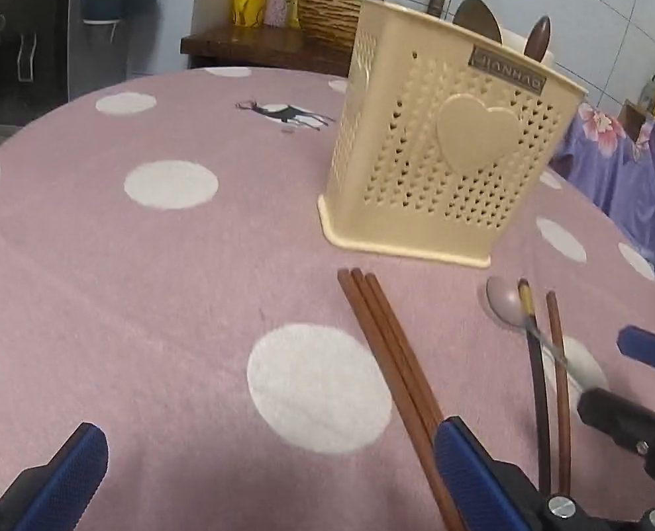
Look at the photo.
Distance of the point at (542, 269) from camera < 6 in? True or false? false
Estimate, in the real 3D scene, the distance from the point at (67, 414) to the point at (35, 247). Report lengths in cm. That's roughly 11.9 cm.
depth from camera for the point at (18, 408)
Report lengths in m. Close to 0.127 m.
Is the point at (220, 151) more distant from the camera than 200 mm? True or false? true
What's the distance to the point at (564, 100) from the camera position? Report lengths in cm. It's roughly 20.2 cm from the lens.
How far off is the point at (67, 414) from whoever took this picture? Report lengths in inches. 5.3 in from the camera.
